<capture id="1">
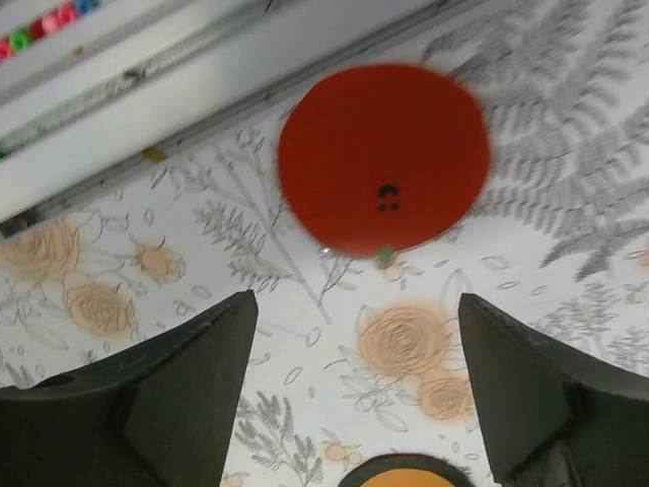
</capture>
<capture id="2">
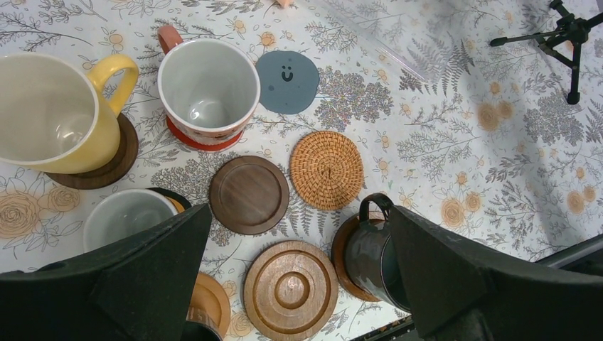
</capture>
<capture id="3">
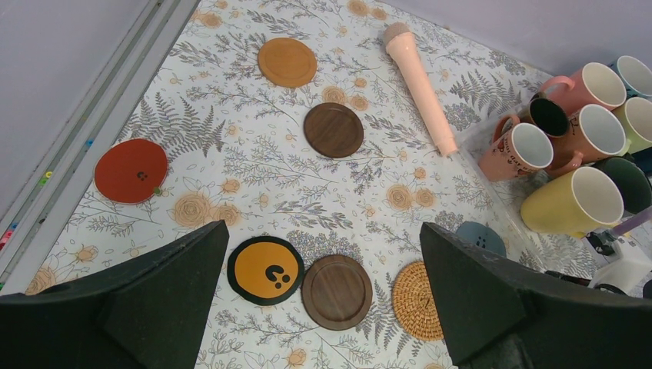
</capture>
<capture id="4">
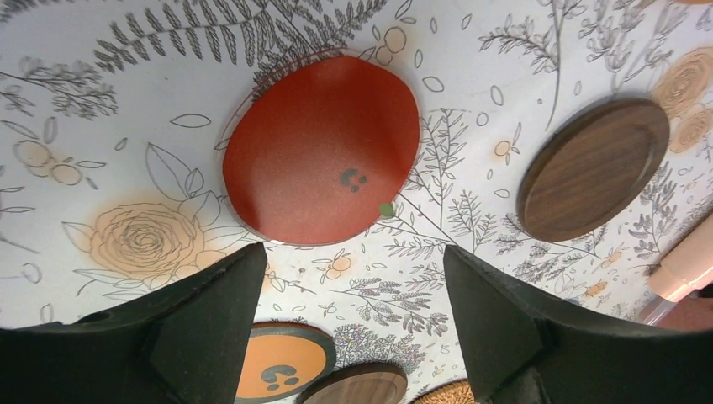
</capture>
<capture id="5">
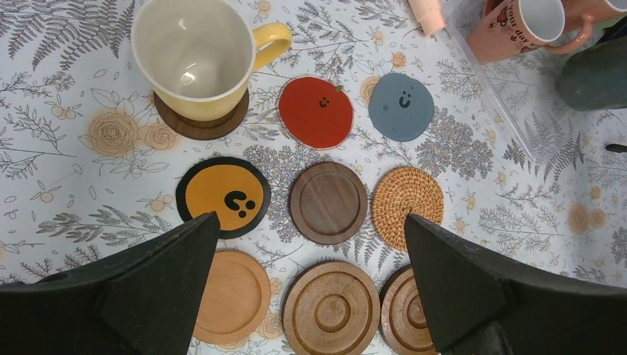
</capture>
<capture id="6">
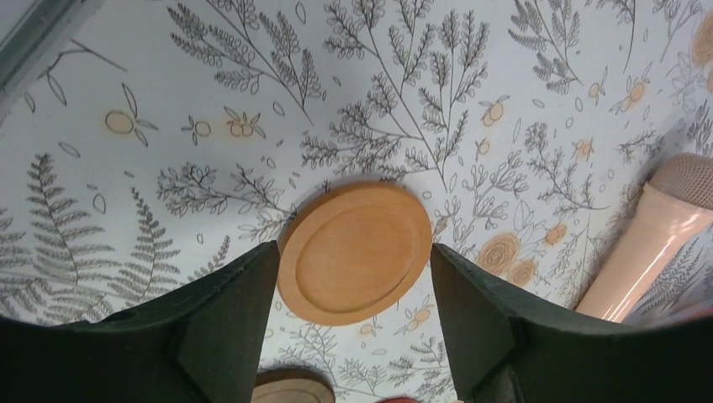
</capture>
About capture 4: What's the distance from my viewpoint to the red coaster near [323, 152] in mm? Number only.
141
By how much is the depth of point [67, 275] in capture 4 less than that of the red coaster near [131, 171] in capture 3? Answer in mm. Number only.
254
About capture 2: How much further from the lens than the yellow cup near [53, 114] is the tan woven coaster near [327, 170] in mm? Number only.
94
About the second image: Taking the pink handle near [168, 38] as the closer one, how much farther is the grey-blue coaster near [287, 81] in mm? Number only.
120
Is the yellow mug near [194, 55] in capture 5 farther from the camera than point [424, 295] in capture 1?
yes
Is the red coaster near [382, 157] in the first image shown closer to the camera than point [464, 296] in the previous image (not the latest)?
no
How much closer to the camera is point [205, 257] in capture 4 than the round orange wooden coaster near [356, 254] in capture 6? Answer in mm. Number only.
33
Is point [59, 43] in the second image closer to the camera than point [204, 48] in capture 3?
yes
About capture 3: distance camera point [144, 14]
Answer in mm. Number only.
522
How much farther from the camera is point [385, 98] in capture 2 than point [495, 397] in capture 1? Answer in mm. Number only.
319
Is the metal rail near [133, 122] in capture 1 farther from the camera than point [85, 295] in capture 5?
yes
